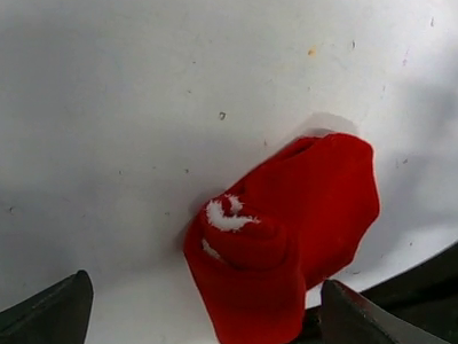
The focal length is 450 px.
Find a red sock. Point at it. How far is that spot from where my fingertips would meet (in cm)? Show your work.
Where the fingertips would meet: pixel (204, 286), depth: about 14.9 cm
Red sock: pixel (291, 221), depth: about 18.1 cm
Ahead = object depth - fingertip depth = 18.1 - 14.9 = 3.2 cm
Right of the fingertips: about 3.4 cm
Down from the fingertips: about -2.2 cm
Straight-line distance = sqrt(ahead^2 + right^2 + down^2) = sqrt(3.2^2 + 3.4^2 + (-2.2)^2) = 5.2 cm
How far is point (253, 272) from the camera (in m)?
0.162
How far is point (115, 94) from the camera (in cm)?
13.4
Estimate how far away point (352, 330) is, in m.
0.114
